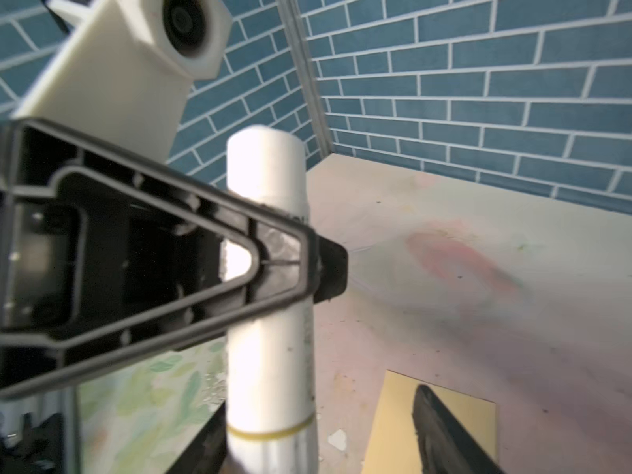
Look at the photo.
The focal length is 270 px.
**If you measured from the camera, would the spot at pixel (208, 62) or the spot at pixel (197, 424) be closer?**
spot at pixel (208, 62)

**Camera-to-spot at pixel (544, 234) range? Measure in cm.**
37.0

**depth of the spot at pixel (239, 368)
Measure in cm.**
6.6

**what depth is the spot at pixel (371, 411) at
Measure in cm.**
28.0

**Find out if the spot at pixel (278, 262) is farther than 3 cm from the camera**
Yes

**What distance separates the spot at pixel (364, 117) from the camera? Measure in cm.**
66.2

**Let me check the distance from the spot at pixel (371, 411) to the spot at pixel (197, 424). Measure in cm.**
21.9

**What's the length of the vector from the spot at pixel (364, 117) to the spot at pixel (544, 234)? Measure in cm.**
44.7

